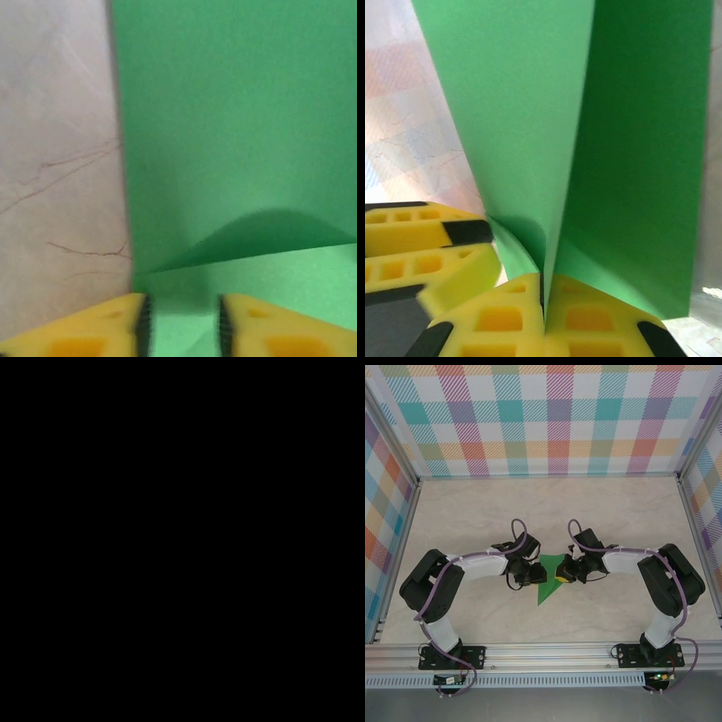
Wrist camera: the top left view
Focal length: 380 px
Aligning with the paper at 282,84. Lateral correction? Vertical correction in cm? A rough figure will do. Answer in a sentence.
Go 2 cm right and 5 cm up.

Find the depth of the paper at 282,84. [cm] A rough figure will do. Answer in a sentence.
It's roughly 9 cm from the lens.

